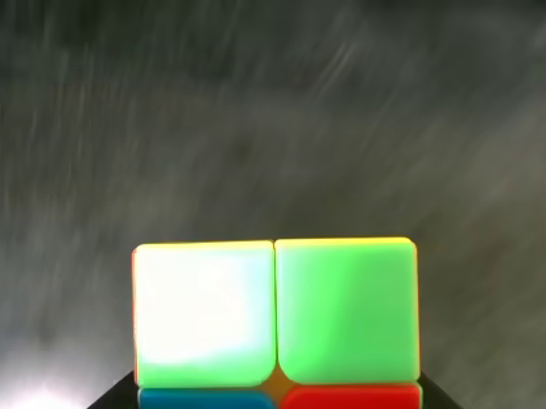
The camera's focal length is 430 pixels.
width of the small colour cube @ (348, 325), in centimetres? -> 2.5 cm
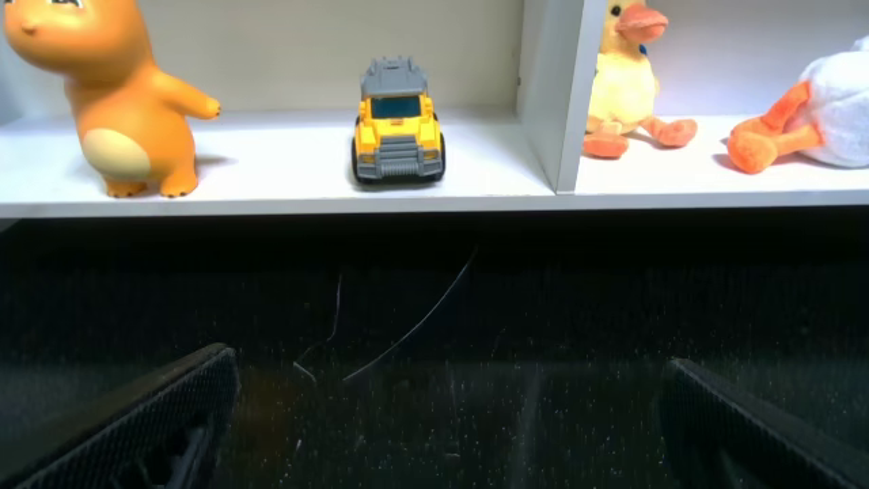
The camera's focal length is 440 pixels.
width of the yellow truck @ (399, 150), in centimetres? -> 5.3 cm
